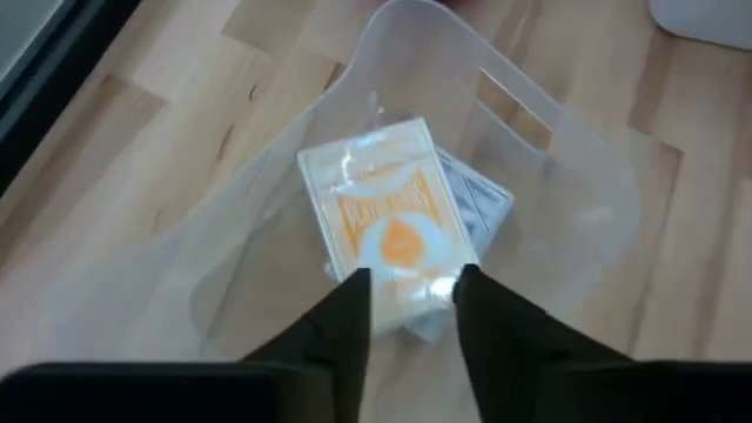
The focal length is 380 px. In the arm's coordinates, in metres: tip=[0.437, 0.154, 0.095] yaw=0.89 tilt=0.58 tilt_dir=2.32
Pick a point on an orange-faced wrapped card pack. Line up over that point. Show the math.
Orange-faced wrapped card pack: at (388, 223)
Where the gripper would land: (390, 288)
Offset right in the image ≈ 0.000 m
Offset up in the image ≈ 0.029 m
Image right, in the arm's axes = (cos(yaw), sin(yaw)) = (cos(0.89), sin(0.89)) = (0.629, 0.777)
Image up, in the arm's axes = (-sin(yaw), cos(yaw)) = (-0.777, 0.629)
Move = offset right × image right + offset up × image up = 0.000 × (0.629, 0.777) + 0.029 × (-0.777, 0.629) = (-0.023, 0.018) m
Target = tip + move = (0.437, 0.154) + (-0.023, 0.018) = (0.414, 0.172) m
Length of the move = √((-0.023)² + 0.018²) = 0.029 m
Lined up before moving (within 0.02 m)? 0.029 ≥ 0.02, so no
